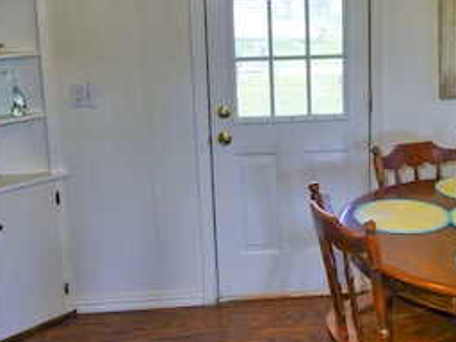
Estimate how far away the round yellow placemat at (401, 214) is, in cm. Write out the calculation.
Edges: (353, 216), (448, 216)
True span: about 34.5 cm
Span in pixels = 448 - 353 = 95 px
Focal length: about 620 px
Depth = focal length * true span / span in pixels = 620 * 34.5 / 95 = 225.2 cm
